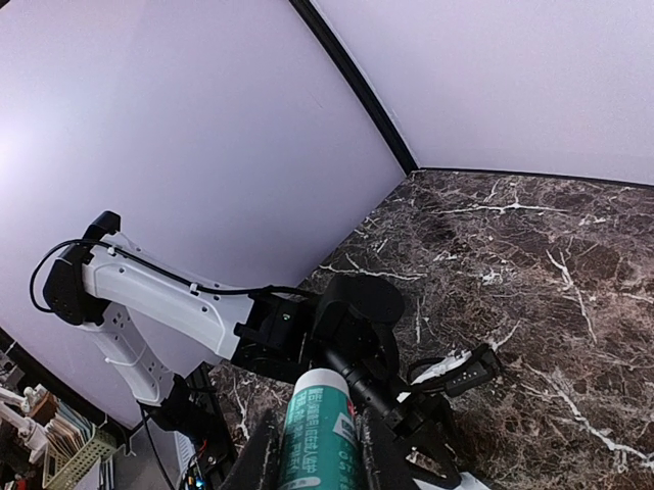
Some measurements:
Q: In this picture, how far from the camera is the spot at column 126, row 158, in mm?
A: 616 millimeters
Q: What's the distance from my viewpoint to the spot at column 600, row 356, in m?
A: 0.279 meters
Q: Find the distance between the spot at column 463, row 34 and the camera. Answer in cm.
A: 49.0 centimeters
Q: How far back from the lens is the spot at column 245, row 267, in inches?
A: 30.4 inches
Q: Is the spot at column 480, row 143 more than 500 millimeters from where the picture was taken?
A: yep
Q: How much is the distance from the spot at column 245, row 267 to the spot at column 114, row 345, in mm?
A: 404 millimeters
